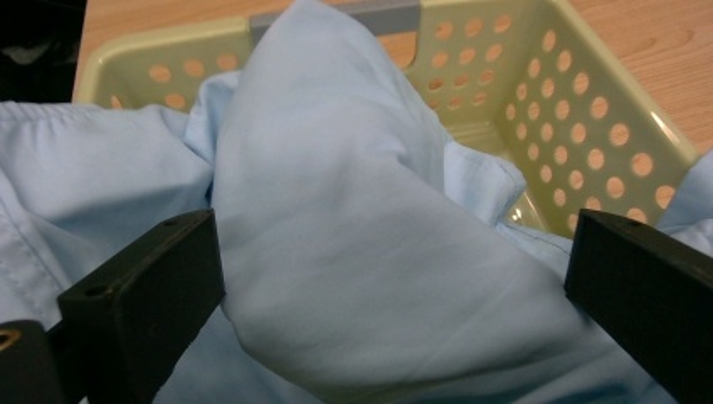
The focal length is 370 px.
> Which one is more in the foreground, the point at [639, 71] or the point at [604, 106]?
the point at [604, 106]
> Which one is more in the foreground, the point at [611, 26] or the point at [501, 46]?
the point at [501, 46]
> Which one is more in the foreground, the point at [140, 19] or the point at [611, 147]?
the point at [611, 147]
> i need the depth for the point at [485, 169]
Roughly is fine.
171 mm
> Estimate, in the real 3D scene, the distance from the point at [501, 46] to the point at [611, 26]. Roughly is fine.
170 mm
